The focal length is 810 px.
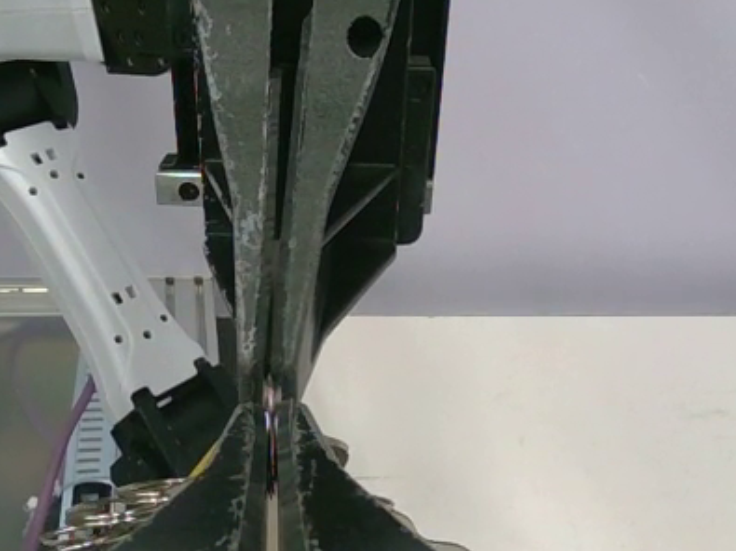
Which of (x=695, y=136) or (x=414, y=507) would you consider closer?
(x=414, y=507)

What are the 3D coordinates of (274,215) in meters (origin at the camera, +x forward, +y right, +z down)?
(0.170, -0.020, -0.013)

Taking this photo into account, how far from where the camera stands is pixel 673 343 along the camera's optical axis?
858 millimetres

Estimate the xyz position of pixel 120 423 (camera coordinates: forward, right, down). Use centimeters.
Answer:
(49.3, -15.8, 9.4)

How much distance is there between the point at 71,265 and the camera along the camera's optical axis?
1.584 feet

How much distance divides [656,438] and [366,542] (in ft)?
2.343

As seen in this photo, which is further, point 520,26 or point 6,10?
point 520,26

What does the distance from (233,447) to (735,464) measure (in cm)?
71.1

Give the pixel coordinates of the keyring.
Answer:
(114,512)

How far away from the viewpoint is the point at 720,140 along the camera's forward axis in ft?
2.761

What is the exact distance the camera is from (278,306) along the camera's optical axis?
162 millimetres

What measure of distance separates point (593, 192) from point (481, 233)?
11.8 centimetres

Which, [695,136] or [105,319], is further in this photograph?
[695,136]

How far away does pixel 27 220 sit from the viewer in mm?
480

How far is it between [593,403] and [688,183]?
0.862 feet

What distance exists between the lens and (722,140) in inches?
33.15

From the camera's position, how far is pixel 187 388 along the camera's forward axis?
509 mm

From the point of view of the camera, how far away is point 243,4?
0.581 feet
